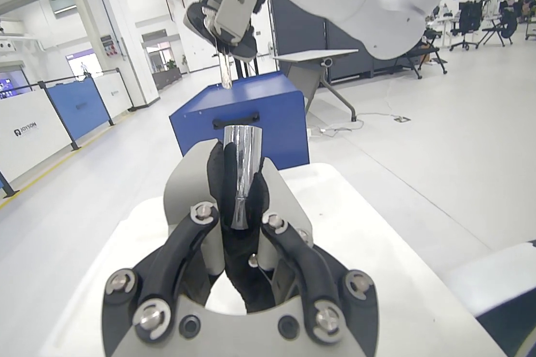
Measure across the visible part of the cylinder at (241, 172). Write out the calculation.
Physical size: about 5.0 cm
Endpoints: (239, 229), (243, 125)
Size in pixels = sqrt((243 - 239)^2 + (229 - 125)^2) = 104 px
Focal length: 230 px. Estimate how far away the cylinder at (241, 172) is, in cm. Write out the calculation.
Distance from the camera = focal length * physical size / size in pixels = 230 * 5.0 / 104 = 11.1 cm
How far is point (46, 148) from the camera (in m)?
3.426
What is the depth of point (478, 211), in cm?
113.2
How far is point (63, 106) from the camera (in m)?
3.918
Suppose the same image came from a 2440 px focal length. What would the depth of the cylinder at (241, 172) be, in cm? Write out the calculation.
Distance from the camera = focal length * physical size / size in pixels = 2440 * 5.0 / 104 = 117.3 cm
